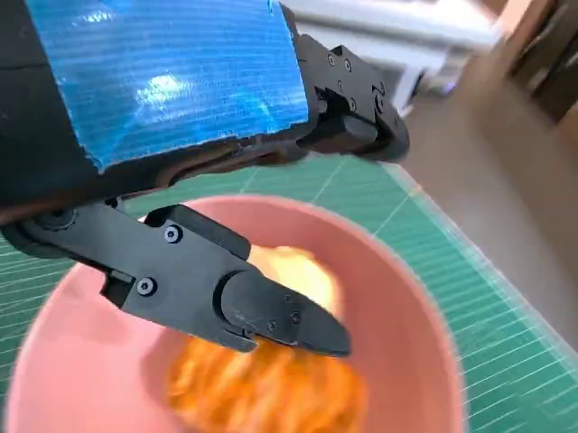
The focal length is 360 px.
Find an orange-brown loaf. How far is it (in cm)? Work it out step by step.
Position in the image: (266, 389)
Endpoints: (167, 385), (364, 385)
Size in pixels = 364 - 167 = 197 px
Physical size ~ 10.4 cm
Distance from the camera = focal length * physical size / size in pixels = 360 * 10.4 / 197 = 19.0 cm
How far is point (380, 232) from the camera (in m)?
0.368
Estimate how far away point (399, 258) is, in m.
0.345
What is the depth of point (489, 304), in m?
0.322
